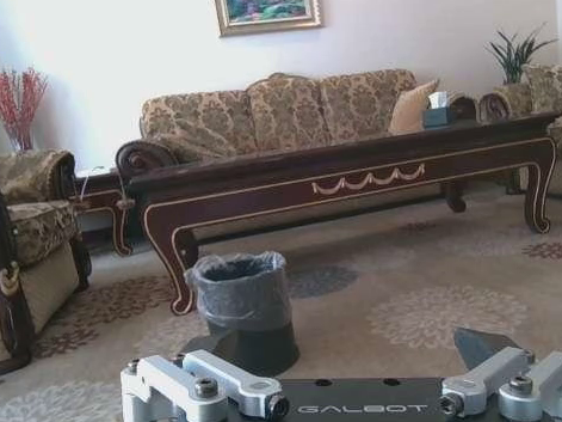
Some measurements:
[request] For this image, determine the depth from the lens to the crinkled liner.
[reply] Approx. 1.054 meters
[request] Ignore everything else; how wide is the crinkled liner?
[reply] Approx. 0.214 meters
